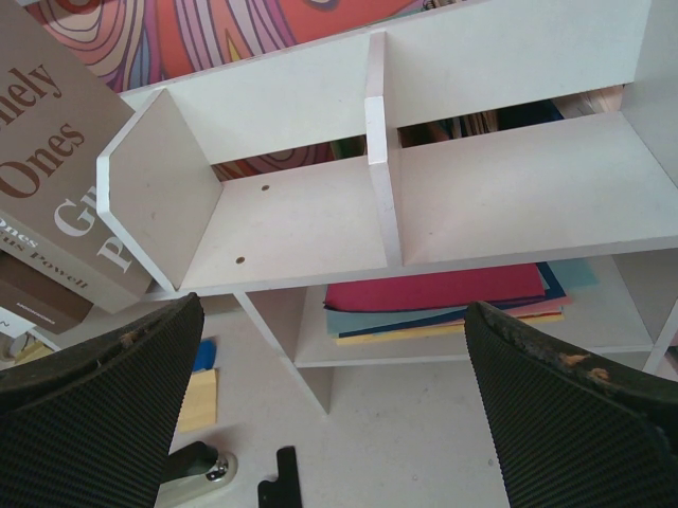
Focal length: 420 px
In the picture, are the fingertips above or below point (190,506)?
The fingertips appear above point (190,506) in the picture.
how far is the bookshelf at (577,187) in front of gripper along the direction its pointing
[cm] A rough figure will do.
Approx. 15 centimetres.
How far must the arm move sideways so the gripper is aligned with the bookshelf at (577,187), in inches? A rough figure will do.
Close to 7 inches right.
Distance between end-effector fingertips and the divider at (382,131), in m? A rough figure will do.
About 0.13 metres from the divider at (382,131).
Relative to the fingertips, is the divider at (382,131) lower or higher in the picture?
The divider at (382,131) is higher in the picture.
